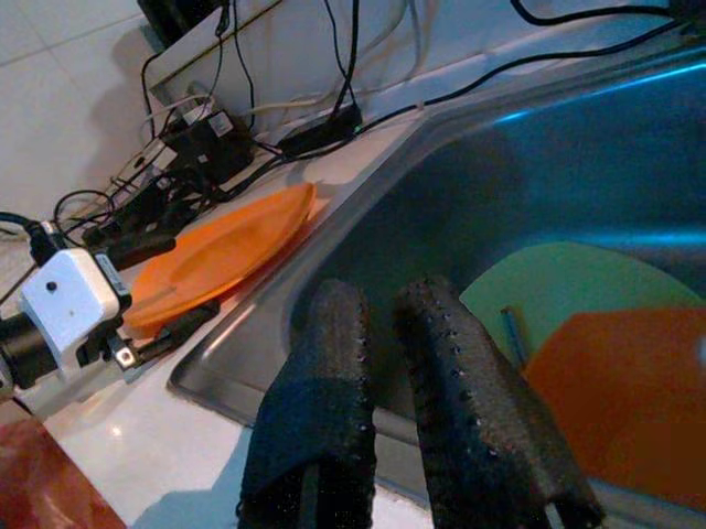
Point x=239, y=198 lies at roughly 63.8 centimeters from the camera.
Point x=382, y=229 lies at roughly 40.7 centimeters from the camera.
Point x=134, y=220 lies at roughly 64.2 centimeters from the camera.
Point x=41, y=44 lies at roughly 73.6 centimeters from the camera.
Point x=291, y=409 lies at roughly 6.3 centimeters from the camera.
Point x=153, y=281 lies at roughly 45.5 centimeters from the camera.
